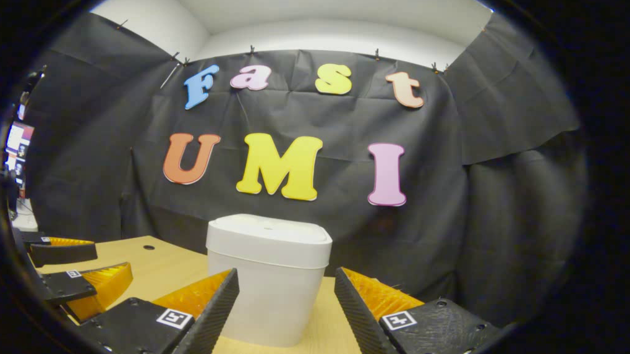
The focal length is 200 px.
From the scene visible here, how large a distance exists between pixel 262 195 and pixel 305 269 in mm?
604

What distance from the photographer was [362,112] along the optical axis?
0.885m

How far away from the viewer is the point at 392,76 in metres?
0.896

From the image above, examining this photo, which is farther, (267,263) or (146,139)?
(146,139)

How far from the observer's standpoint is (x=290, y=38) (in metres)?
1.098

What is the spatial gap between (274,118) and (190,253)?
81.1cm

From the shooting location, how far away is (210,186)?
81.5cm

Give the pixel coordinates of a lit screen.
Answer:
(17, 146)

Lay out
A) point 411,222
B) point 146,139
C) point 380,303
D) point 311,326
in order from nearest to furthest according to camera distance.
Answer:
point 380,303 < point 311,326 < point 411,222 < point 146,139

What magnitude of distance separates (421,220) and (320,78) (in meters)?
0.928

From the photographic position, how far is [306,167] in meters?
0.826

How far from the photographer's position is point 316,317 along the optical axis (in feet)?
1.339

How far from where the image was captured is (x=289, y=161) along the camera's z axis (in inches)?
32.82

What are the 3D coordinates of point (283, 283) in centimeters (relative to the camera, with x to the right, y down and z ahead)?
(-4.2, 17.5, 24.6)

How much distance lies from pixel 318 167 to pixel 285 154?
0.158 m

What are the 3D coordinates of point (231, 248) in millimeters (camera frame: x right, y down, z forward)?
(-116, 114, 244)

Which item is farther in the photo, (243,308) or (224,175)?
(224,175)

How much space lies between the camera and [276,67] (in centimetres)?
97.4
